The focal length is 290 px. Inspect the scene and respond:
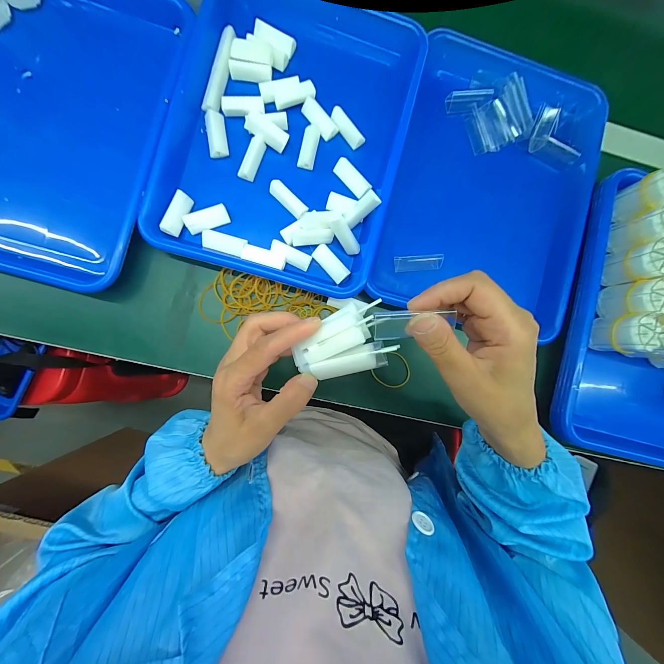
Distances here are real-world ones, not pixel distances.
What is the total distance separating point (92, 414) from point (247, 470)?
1340 millimetres

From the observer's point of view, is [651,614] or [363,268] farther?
[651,614]

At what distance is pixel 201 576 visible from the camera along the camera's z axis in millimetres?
179

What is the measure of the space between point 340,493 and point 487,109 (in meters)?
0.46

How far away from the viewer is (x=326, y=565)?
199 millimetres

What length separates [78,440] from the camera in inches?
45.76

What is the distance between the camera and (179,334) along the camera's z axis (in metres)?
0.32

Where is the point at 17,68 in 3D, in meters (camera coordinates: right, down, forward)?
(-0.337, -0.283, 0.307)

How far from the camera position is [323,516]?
232mm

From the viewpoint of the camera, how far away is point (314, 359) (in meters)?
0.21

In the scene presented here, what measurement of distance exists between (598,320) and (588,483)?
1.582 feet

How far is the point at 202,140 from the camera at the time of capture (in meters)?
0.32

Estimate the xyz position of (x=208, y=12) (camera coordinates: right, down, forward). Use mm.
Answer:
(-134, -345, 310)

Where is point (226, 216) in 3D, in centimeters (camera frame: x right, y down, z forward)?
(-11.7, -12.9, 31.9)

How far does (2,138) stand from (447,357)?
0.50m

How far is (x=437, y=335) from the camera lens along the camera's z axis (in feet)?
0.57

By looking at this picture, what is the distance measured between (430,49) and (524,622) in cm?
55.9

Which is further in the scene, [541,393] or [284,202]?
[541,393]

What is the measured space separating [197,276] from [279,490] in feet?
0.78

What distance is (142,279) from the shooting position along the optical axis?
0.32 metres

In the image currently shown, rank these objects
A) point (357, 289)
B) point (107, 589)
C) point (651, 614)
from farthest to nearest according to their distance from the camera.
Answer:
point (651, 614) > point (357, 289) > point (107, 589)

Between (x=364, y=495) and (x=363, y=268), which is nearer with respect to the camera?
(x=364, y=495)

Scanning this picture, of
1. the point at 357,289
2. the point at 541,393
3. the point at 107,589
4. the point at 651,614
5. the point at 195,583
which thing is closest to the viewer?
the point at 195,583
